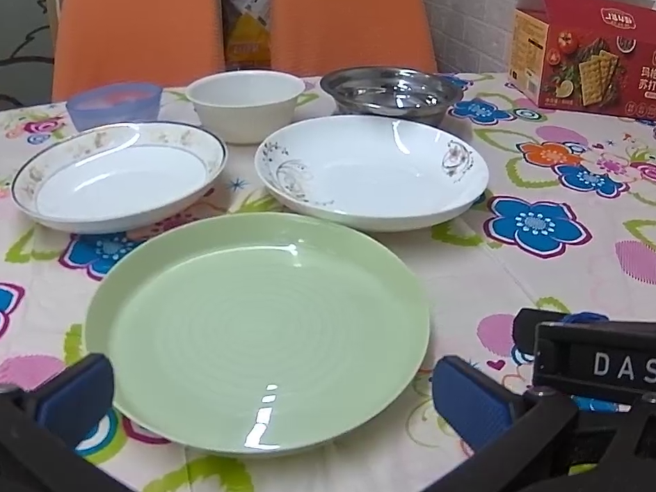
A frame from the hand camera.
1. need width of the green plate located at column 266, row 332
177 mm
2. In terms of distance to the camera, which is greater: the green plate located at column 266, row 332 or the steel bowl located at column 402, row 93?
the steel bowl
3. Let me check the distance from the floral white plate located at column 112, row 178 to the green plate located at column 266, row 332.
231 mm
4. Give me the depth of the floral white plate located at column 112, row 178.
430 mm
